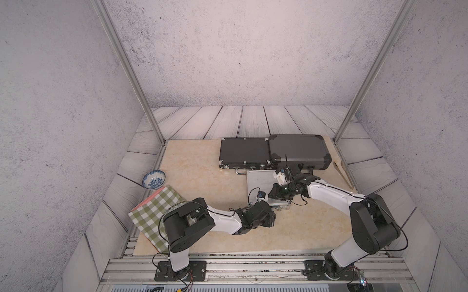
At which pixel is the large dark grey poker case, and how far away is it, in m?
(293, 150), 1.093 m
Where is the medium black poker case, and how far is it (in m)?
(240, 154), 1.078 m
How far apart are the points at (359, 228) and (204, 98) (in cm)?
91.5
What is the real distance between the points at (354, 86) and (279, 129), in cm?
46.2
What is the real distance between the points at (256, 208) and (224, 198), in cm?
30.7
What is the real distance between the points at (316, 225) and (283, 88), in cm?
71.8
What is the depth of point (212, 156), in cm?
115.1
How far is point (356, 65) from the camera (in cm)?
90.1
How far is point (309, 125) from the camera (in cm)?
119.6
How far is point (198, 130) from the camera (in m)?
1.221
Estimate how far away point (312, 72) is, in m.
0.931
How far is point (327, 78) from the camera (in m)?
0.950
